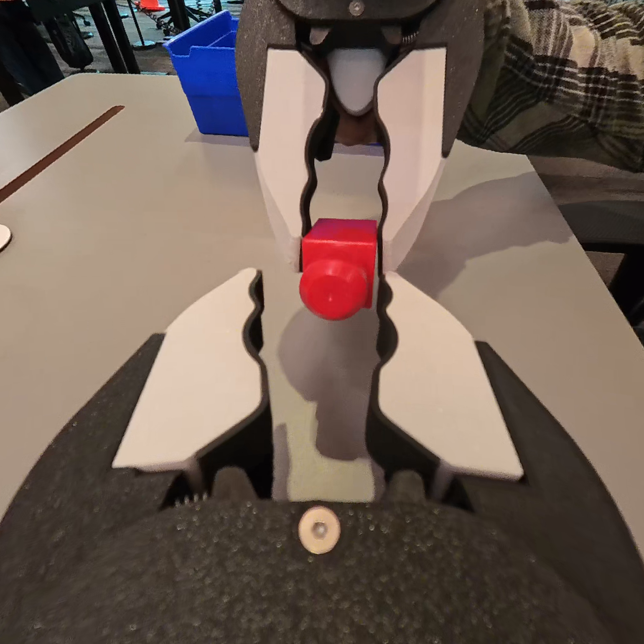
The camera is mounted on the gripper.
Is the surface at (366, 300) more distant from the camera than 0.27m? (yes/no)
no
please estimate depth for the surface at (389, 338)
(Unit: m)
0.097m
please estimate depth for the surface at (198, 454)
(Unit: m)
0.065m
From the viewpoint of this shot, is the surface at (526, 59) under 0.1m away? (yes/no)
no
